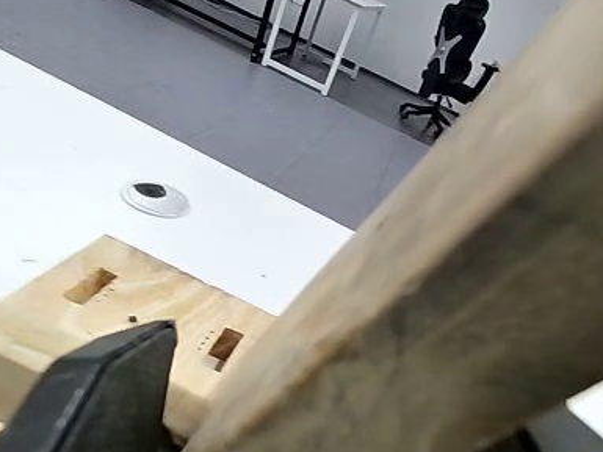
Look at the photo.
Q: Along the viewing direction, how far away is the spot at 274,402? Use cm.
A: 5.9 cm
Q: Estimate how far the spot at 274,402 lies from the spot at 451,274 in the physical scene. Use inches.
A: 1.2 in
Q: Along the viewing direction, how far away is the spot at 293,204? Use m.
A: 0.486 m
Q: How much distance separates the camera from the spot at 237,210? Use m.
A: 0.441 m
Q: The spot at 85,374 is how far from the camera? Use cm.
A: 6.8 cm
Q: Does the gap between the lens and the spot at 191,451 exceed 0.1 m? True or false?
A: false
